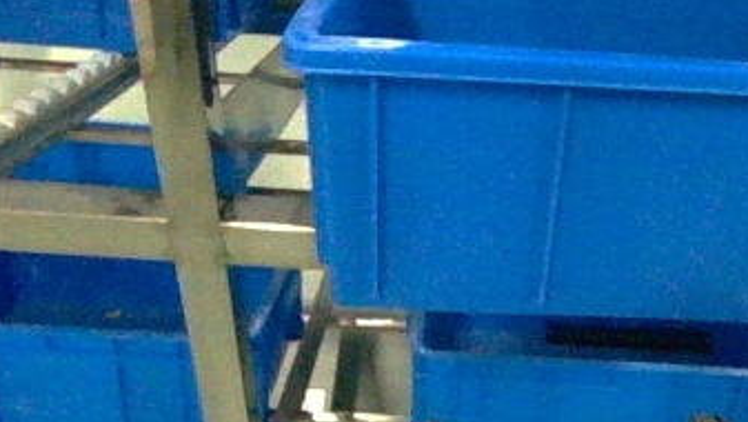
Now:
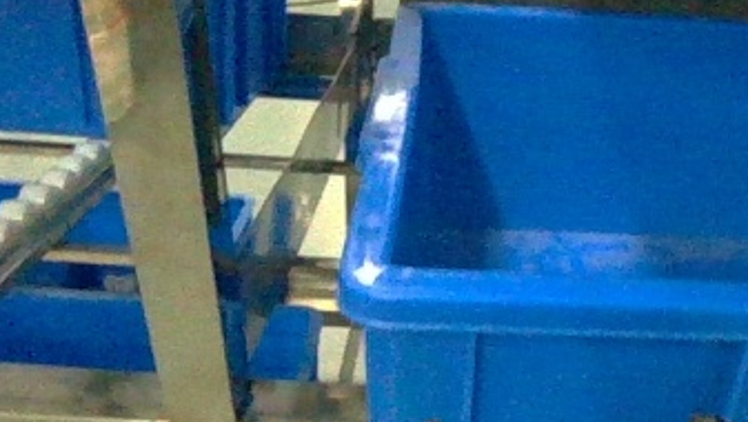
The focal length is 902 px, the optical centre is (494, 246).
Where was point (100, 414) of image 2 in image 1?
[114, 214]
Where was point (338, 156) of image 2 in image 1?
hidden
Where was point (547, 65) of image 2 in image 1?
out of view
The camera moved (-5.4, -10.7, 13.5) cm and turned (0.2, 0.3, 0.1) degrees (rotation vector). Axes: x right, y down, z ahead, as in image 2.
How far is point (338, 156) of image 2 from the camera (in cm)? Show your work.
Same point in image 1: hidden, so can't triangulate
Depth ≈ 92.7 cm
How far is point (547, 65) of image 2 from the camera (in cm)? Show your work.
Same point in image 1: out of view, so can't triangulate
Depth ≈ 58.8 cm
